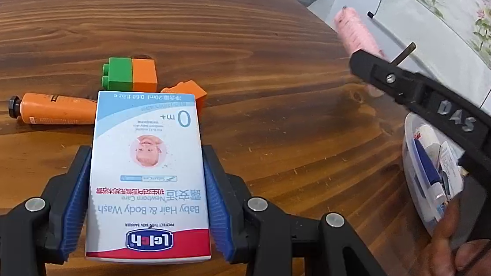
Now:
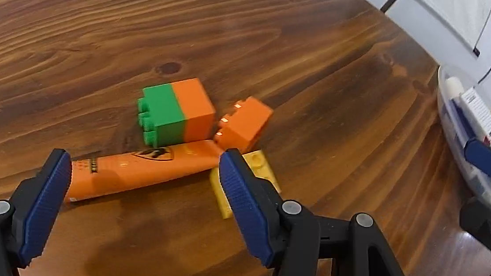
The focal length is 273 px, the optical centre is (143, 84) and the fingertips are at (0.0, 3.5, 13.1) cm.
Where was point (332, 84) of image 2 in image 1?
[288, 102]
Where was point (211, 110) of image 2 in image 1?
[155, 80]
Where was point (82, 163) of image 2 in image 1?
[46, 95]
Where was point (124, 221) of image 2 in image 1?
[66, 148]
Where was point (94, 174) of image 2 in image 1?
[51, 103]
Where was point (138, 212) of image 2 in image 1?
[78, 144]
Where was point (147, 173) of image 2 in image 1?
[90, 112]
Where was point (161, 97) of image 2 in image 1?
[120, 65]
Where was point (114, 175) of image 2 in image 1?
[66, 107]
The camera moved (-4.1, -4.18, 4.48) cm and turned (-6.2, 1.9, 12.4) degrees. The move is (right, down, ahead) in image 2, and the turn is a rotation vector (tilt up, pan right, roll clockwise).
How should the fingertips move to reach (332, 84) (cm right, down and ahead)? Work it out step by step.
Same point in image 1: (288, 102)
Lens distortion: too large to triangulate
Depth: about 21.5 cm
Right of the camera: about 18.1 cm
Down from the camera: about 0.0 cm
Offset = (right, down, depth) - fingertips = (18.1, 0.0, 21.5) - (0.0, 3.5, 13.1) = (18.1, -3.5, 8.4) cm
Between the fingers? no
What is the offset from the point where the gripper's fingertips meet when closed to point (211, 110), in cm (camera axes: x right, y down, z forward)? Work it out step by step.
Same point in image 1: (155, 80)
Lens distortion: small
With the camera's turn undone = (155, 80) rotated by (6.2, -1.9, -12.4) degrees = (142, 49)
Shift in x = 142 - 211 = -69 px
Pixels from centre = 142 - 143 = -1 px
Depth = (focal length * move right - pixels from centre * move ahead) / shift = (273 * (-4.1) - (-1) * 4.48) / (-69) = (-1119.3 - (-4.48)) / (-69) = -1114.82 / (-69) = 16.2 cm
Right of the camera = (x - centre x) * depth / focal length = (211 - 143) * 16.2 / 273 = 4.0 cm
Down from the camera = (y - centre y) * depth / focal length = (110 - 84) * 16.2 / 273 = 1.5 cm
Offset = (right, down, depth) - fingertips = (4.0, 1.5, 16.2) - (0.0, 3.5, 13.1) = (4.0, -2.0, 3.1) cm
Between the fingers? no
